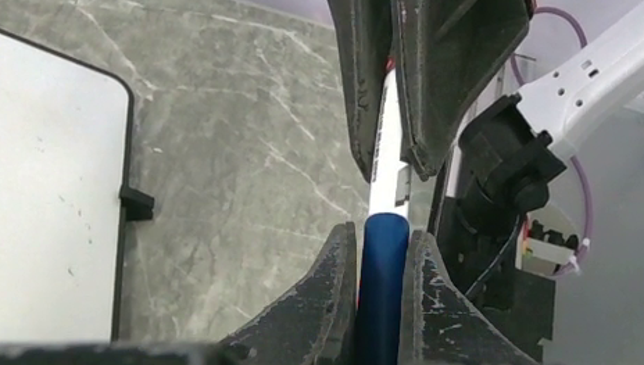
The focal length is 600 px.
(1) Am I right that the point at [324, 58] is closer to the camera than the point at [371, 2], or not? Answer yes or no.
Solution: no
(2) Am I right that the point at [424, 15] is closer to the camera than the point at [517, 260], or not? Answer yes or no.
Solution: yes
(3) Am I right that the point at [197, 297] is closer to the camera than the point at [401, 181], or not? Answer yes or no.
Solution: no
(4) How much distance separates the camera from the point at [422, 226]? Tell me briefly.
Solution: The point at [422, 226] sits 0.601m from the camera.
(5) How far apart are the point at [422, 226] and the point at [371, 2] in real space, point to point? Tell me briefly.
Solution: The point at [371, 2] lies at a distance from the point at [422, 226] of about 0.453m.
